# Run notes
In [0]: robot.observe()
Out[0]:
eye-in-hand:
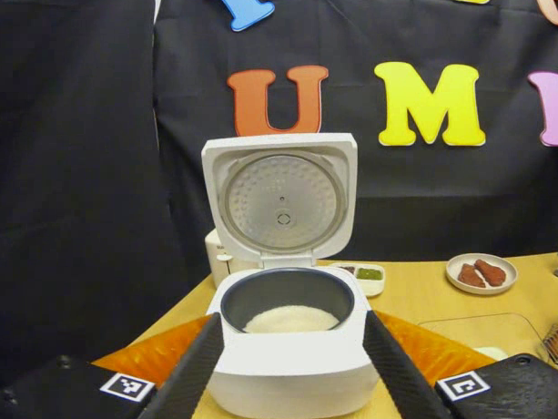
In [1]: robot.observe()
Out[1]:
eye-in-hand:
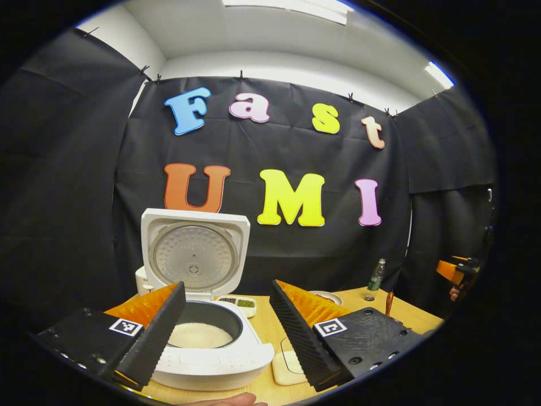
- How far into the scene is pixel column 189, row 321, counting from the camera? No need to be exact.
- In camera coordinates, pixel column 189, row 321 has a depth of 292mm.
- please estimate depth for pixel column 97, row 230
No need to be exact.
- The camera is separated from pixel column 97, row 230 by 500mm.
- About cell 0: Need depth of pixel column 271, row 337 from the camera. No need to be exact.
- In camera coordinates, pixel column 271, row 337 has a depth of 276mm.
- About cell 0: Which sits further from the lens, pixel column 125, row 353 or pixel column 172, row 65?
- Seen from the camera, of pixel column 172, row 65 and pixel column 125, row 353 the further one is pixel column 172, row 65.
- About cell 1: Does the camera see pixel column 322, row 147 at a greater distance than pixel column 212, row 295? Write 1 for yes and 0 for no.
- 1
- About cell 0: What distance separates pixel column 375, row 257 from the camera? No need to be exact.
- From the look of it, pixel column 375, row 257 is 872mm from the camera.
